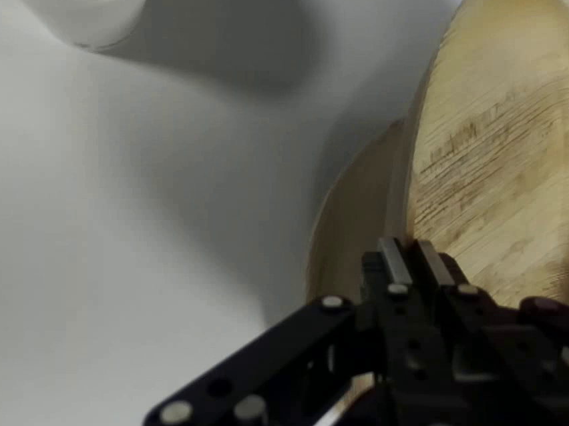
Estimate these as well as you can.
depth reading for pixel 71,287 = 0.258 metres
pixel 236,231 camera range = 0.284 metres
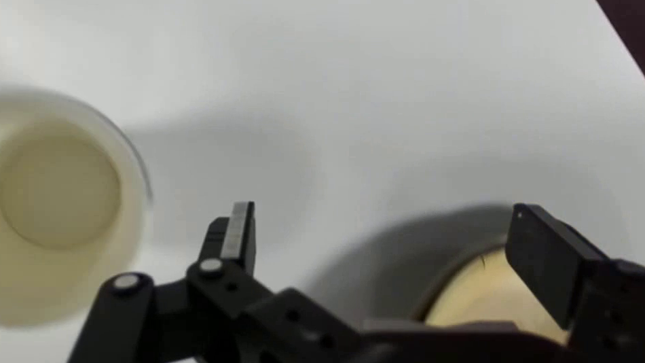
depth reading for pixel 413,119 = 0.333 metres
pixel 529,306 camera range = 0.374 metres
